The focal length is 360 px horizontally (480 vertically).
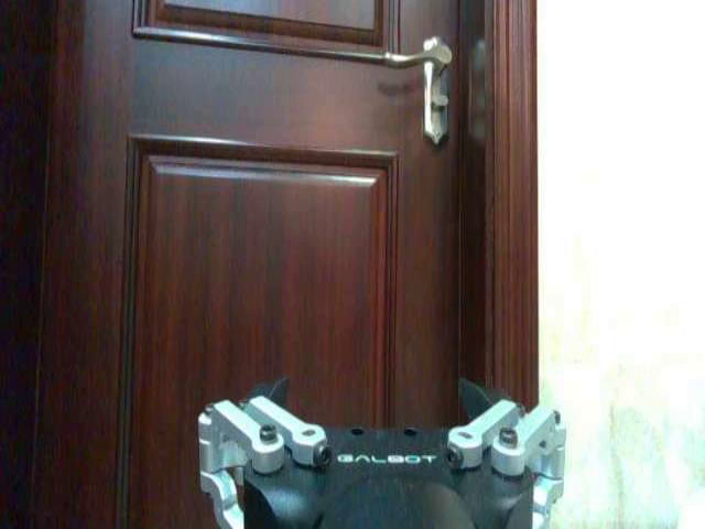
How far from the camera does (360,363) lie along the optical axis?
61.7 centimetres

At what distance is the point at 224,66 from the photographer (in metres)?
0.599

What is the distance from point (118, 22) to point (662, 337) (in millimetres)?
954

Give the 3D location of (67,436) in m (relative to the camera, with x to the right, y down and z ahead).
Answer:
(-0.451, 0.199, 0.541)

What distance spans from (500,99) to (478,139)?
2.25 inches

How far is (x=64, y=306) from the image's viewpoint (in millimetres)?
545

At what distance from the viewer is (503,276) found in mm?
535

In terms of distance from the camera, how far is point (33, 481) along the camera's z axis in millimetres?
526

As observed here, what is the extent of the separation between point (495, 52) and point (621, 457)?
51.1 cm

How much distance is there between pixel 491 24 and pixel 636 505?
604mm

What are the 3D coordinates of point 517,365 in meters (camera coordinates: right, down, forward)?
(0.227, 0.111, 0.526)

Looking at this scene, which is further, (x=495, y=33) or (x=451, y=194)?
(x=451, y=194)

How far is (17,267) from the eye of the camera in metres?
0.495

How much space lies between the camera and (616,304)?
1.862 feet

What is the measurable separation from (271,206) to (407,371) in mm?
315

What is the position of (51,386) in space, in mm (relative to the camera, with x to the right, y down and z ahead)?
(-473, 140, 537)

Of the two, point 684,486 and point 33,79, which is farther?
point 684,486

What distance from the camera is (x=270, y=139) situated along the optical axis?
0.606 meters

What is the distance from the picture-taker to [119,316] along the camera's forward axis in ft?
1.835

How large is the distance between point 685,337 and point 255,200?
28.38 inches

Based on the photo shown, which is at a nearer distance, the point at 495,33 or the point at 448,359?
the point at 495,33
